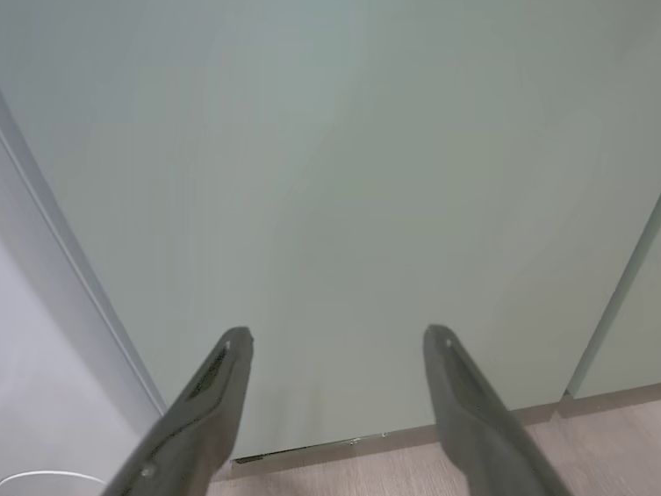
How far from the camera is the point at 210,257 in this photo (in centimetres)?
29.9

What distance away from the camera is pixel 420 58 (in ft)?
0.82

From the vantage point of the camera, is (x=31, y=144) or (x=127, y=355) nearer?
(x=31, y=144)

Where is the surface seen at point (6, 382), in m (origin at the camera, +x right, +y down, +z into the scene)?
(-0.248, 0.102, 0.317)

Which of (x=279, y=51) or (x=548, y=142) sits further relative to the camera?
(x=548, y=142)

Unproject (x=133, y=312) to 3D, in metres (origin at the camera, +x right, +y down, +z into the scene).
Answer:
(-0.144, 0.048, 0.314)

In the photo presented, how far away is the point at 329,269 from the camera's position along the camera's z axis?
0.32 m

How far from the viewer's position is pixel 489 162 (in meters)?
0.29

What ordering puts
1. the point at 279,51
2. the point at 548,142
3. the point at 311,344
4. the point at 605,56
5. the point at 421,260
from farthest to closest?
the point at 311,344 → the point at 421,260 → the point at 548,142 → the point at 605,56 → the point at 279,51

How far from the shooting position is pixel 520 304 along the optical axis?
1.240ft

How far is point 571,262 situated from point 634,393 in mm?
391

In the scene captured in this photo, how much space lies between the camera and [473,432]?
0.07 metres

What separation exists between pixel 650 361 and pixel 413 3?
474 millimetres

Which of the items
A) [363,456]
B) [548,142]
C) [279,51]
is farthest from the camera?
[363,456]

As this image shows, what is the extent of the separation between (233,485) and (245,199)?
41.3cm

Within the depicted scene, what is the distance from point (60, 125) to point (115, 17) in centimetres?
6.4

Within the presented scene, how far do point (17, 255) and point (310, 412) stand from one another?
0.927 feet

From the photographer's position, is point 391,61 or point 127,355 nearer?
point 391,61

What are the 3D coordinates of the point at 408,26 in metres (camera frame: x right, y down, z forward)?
(0.041, -0.114, 0.239)

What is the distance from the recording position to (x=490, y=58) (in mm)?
256

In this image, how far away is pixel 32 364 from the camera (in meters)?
0.31

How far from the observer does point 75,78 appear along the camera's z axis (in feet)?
0.74

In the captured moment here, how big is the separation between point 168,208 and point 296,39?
0.401ft
